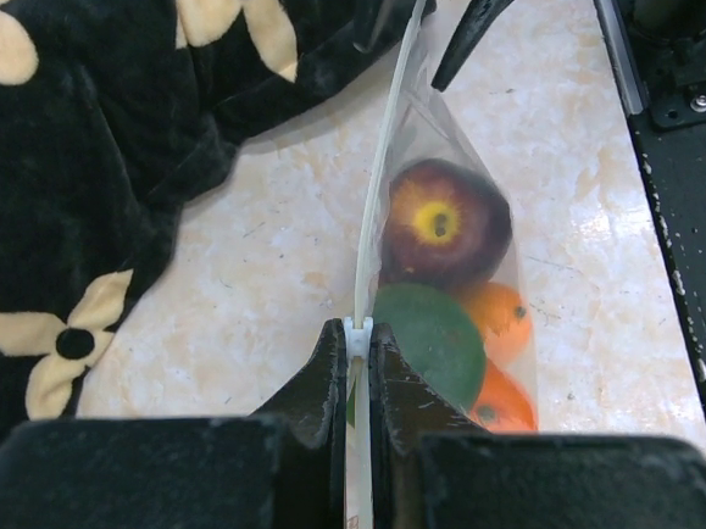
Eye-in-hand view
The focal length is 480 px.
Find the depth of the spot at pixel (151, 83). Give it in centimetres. 36.6 cm
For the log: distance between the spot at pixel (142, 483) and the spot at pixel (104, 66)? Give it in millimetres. 390 mm
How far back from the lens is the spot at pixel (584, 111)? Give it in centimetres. 40.0 cm
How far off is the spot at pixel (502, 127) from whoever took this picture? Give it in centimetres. 41.3 cm
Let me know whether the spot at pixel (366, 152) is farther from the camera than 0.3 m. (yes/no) yes
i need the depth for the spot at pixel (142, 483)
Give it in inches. 1.2 in
